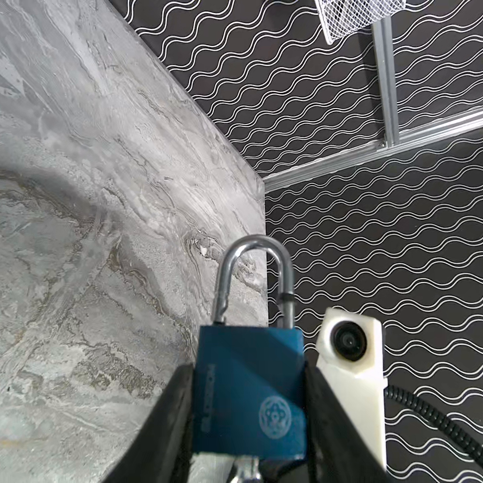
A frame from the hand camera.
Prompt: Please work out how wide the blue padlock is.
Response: About 3 centimeters.

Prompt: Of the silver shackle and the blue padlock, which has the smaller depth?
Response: The blue padlock.

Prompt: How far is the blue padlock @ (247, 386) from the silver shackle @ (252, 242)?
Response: About 5 centimeters.

